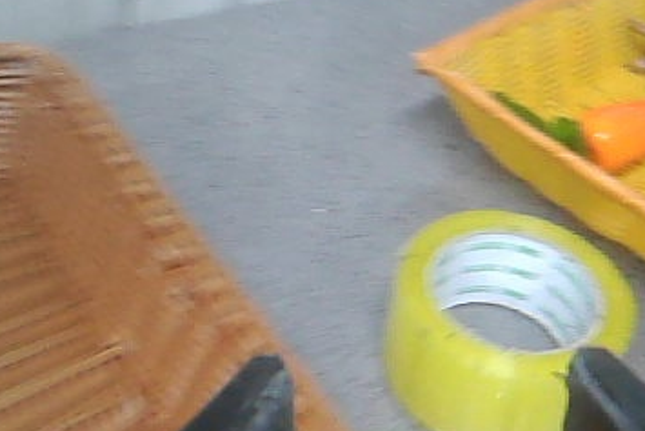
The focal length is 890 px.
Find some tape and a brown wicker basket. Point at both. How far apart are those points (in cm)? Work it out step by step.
Tape: at (482, 393), depth: about 37.5 cm
Brown wicker basket: at (46, 320), depth: about 39.5 cm
Gap in the image plane: about 19.2 cm
Depth gap = 39.5 - 37.5 = 2.0 cm
Distance = sqrt(gap in the image plane^2 + depth gap^2) = sqrt(19.2^2 + 2.0^2) = 19.3 cm
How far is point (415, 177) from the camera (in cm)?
53.5
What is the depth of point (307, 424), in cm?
32.1
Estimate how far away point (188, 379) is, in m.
0.36
